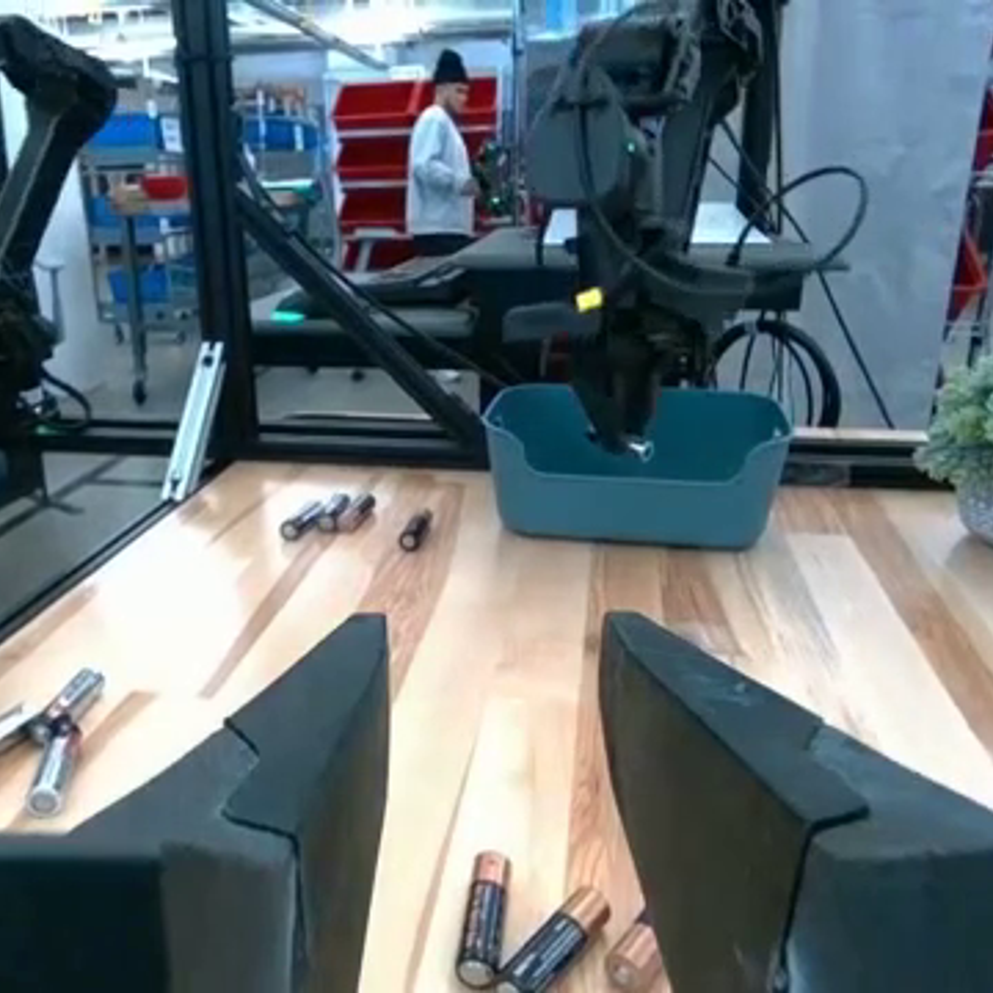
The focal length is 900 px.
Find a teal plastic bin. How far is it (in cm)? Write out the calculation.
Position in the image: (688, 497)
Opposite edges: (489, 455), (781, 473)
Span in pixels = sqrt((781 - 489)**2 + (473 - 455)**2) = 293 px
True span ~ 18.8 cm
Distance from the camera = focal length * true span / span in pixels = 900 * 18.8 / 293 = 57.7 cm
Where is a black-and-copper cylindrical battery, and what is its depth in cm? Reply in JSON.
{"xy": [486, 900], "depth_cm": 30.2}
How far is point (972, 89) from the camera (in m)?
2.127
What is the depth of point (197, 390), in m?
0.764
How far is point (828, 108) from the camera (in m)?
2.219
